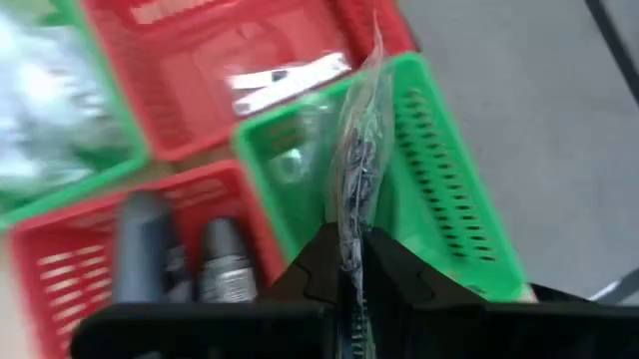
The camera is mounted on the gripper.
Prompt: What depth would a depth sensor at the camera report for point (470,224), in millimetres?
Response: 202 mm

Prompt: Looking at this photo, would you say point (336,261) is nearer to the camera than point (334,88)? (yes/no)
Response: Yes

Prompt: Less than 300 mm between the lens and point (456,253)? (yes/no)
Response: Yes

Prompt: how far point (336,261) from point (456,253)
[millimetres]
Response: 178 mm

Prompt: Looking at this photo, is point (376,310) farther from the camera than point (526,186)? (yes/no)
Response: No

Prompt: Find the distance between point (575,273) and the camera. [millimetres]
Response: 1226 mm

